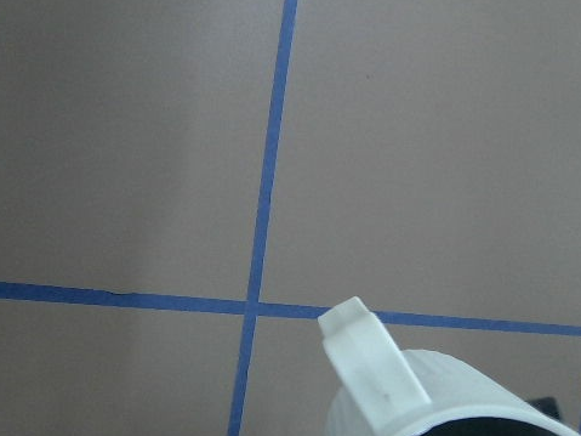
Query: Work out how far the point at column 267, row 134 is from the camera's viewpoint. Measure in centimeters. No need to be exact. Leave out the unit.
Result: 40
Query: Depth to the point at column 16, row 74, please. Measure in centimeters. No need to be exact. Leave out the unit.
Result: 33
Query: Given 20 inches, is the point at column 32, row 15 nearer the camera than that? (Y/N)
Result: Y
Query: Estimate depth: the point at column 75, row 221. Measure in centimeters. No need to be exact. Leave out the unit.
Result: 35
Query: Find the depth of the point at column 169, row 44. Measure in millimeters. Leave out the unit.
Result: 371
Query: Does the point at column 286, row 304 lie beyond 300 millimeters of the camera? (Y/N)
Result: Y
